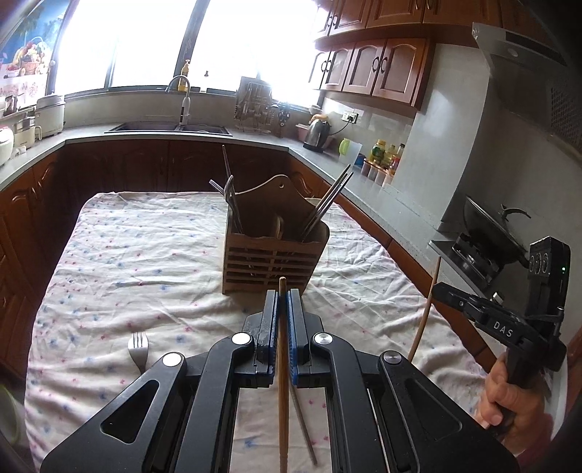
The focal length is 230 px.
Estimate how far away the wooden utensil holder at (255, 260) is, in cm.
33.1
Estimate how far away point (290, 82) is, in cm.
168.4
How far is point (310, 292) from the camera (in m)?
0.40
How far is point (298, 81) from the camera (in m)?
1.68
